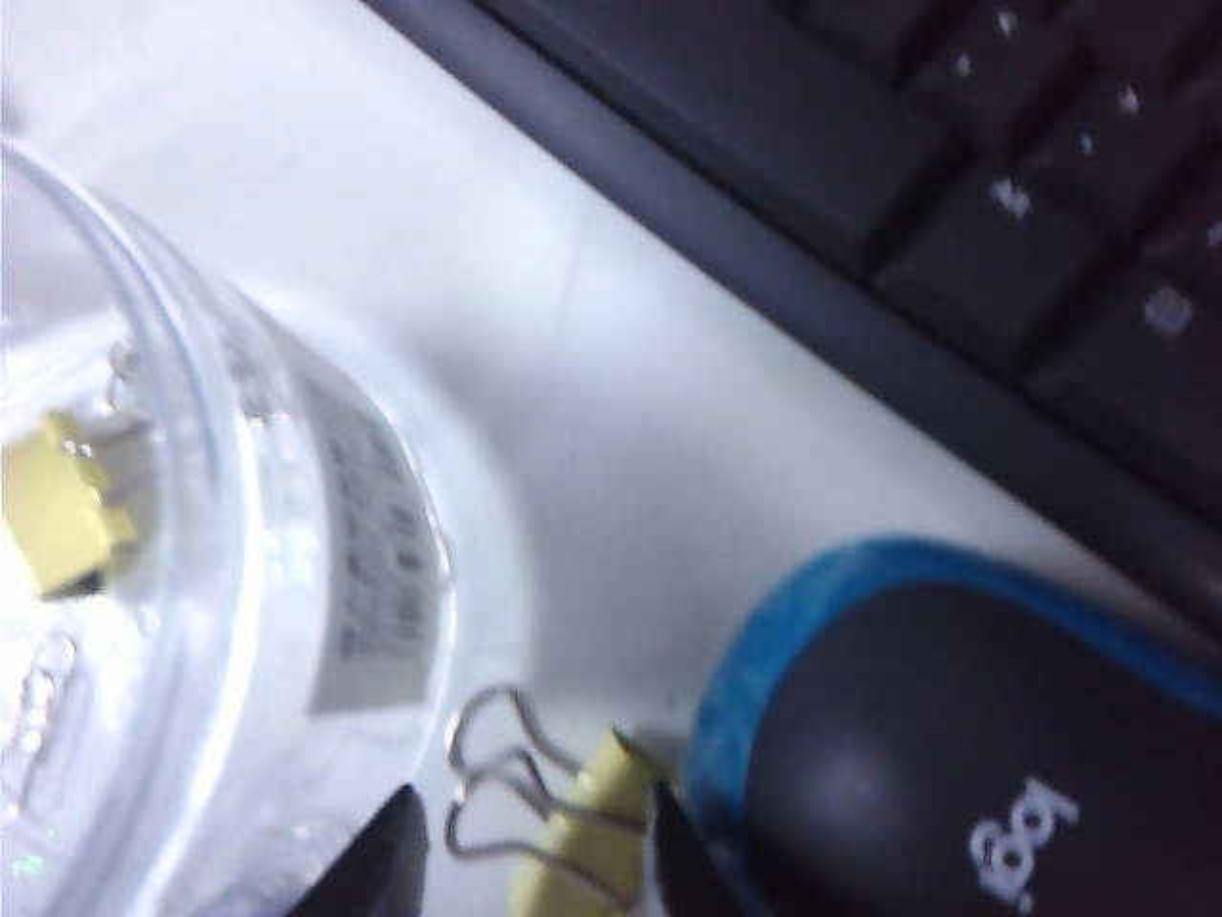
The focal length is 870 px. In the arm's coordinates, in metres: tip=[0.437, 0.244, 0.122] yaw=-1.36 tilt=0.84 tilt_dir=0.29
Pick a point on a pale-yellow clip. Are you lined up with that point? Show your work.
Pale-yellow clip: pixel (583, 841)
Where the gripper would land if it went straight down: (582, 774)
Offset right in the image: about 0.000 m
Offset up in the image: about -0.009 m
Image right, in the arm's axes = (cos(yaw), sin(yaw)) = (cos(-1.36), sin(-1.36)) = (0.209, -0.978)
Image up, in the arm's axes = (-sin(yaw), cos(yaw)) = (0.978, 0.209)
Move = offset right * image right + offset up * image up = 0.000 * (0.209, -0.978) + (-0.009) * (0.978, 0.209) = (-0.009, -0.002) m
Goal = tip + move = (0.437, 0.244) + (-0.009, -0.002) = (0.428, 0.242) m
Length of the move = sqrt((-0.009)^2 + (-0.002)^2) = 0.009 m
Lined up (within 0.02 m)? 0.009 < 0.02, so yes
